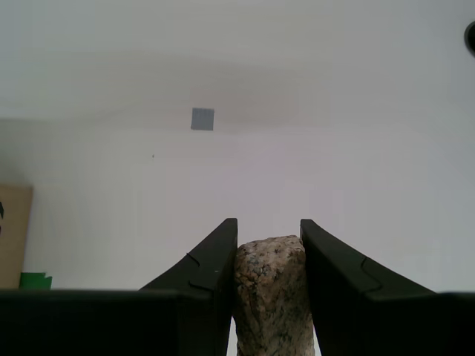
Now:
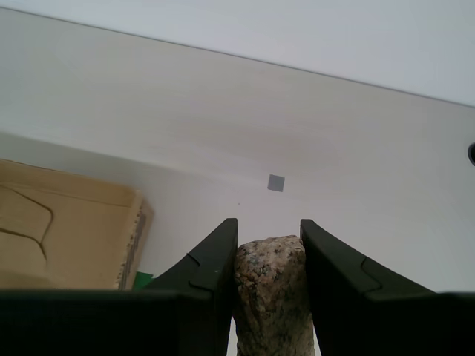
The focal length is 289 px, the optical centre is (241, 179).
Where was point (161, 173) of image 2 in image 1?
[33, 130]
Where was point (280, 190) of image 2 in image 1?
[209, 129]
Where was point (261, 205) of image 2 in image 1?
[184, 155]
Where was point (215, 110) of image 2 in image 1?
[102, 25]
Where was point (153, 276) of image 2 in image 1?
[46, 275]
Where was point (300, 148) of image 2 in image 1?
[233, 65]
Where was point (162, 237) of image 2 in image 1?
[49, 221]
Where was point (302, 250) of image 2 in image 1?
on the gripper
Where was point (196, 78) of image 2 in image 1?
out of view
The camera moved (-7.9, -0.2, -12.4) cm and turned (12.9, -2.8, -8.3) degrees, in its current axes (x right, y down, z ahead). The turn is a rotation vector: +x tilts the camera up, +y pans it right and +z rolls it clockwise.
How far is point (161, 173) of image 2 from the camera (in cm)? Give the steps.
Same point in image 1: (33, 130)
Lens distortion: small
With the camera's turn undone = (33, 130) rotated by (-12.9, 2.8, 8.3) degrees = (62, 169)
Disparity in x = 62 - 161 = -99 px
Pixels from centre = 62 - 241 = -179 px
Depth = (focal length · move right - pixels from centre · move ahead) / disparity = (289 · (-7.9) - (-179) · (-12.4)) / (-99) = (-2283.1 - 2219.6) / (-99) = -4502.7 / (-99) = 45.5 cm
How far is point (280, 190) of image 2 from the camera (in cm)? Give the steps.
Same point in image 1: (209, 129)
Lens distortion: small
With the camera's turn undone = (209, 129) rotated by (-12.9, 2.8, 8.3) degrees = (226, 191)
Disparity in x = 226 - 280 = -54 px
Pixels from centre = 226 - 241 = -15 px
Depth = (focal length · move right - pixels from centre · move ahead) / disparity = (289 · (-7.9) - (-15) · (-12.4)) / (-54) = (-2283.1 - 186) / (-54) = -2469.1 / (-54) = 45.7 cm
